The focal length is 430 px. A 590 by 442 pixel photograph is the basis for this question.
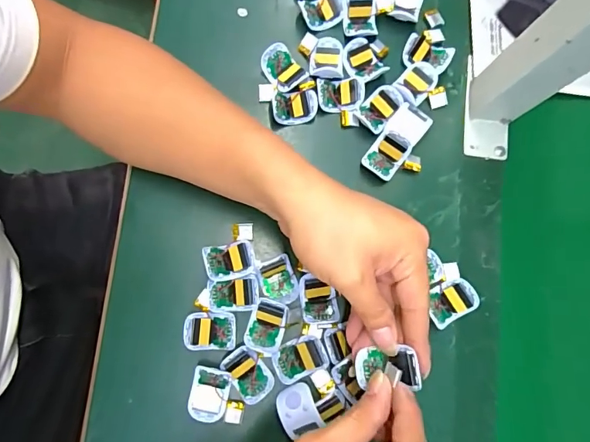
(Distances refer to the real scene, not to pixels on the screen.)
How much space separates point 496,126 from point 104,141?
343mm

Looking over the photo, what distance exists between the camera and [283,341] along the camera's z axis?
360 millimetres

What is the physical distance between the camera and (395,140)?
0.384 meters

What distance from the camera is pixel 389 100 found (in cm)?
39.5

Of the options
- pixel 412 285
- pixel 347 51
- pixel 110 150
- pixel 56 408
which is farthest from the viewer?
pixel 56 408

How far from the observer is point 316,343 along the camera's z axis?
35.1 centimetres

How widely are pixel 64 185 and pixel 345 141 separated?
13.61 inches

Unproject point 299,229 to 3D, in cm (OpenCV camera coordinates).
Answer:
(0.3, 0.6, 28.4)

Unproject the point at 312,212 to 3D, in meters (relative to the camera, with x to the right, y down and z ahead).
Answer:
(0.011, -0.006, 0.279)

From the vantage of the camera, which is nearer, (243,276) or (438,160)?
(243,276)

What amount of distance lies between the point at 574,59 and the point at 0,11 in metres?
0.378

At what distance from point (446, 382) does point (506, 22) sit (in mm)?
338

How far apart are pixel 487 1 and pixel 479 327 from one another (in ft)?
1.000

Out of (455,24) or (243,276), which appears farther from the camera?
(455,24)

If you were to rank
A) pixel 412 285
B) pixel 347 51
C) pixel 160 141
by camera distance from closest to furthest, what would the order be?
pixel 412 285
pixel 160 141
pixel 347 51

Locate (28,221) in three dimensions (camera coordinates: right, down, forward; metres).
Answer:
(-0.305, 0.000, 0.473)

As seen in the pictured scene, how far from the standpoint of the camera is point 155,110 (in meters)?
0.301

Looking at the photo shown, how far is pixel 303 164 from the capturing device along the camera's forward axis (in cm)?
29.8

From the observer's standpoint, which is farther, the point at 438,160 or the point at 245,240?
the point at 438,160

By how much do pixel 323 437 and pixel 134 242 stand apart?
0.235 meters

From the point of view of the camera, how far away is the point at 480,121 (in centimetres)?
40.6

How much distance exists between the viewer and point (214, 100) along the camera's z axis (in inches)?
12.28

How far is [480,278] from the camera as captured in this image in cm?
38.5
